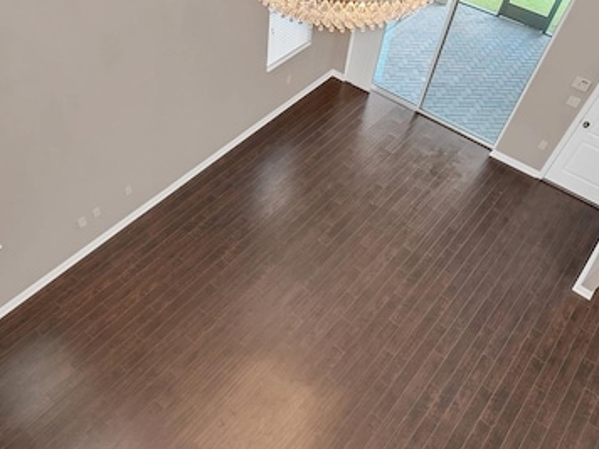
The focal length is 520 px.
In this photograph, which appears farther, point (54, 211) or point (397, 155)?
point (397, 155)

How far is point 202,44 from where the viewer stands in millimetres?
4440

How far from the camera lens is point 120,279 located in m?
4.57

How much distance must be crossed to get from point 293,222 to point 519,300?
2212 mm

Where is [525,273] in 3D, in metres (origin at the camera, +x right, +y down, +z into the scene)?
(2.14, 0.47, 5.13)

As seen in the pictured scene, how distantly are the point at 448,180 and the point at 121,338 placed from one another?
149 inches

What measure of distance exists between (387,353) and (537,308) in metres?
1.52

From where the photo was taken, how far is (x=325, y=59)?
21.3ft

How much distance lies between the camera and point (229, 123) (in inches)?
215

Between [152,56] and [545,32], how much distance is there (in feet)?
21.1

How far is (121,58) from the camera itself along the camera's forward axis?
375 centimetres

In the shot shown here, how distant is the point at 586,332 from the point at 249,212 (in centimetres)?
325

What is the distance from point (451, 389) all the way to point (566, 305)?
58.3 inches

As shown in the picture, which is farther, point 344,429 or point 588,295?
point 588,295

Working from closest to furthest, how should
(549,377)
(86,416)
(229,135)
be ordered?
1. (86,416)
2. (549,377)
3. (229,135)

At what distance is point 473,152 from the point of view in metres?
6.14

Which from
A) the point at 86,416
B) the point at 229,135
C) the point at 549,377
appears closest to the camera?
the point at 86,416

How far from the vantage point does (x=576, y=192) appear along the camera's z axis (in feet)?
19.0

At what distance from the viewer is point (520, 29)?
316 inches

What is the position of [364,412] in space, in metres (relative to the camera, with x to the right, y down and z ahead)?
(0.50, 1.49, 4.13)

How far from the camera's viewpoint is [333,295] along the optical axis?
476cm

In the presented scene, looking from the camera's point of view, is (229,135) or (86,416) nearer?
(86,416)

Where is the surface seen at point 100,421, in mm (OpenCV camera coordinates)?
(-1523, 1498, 3806)
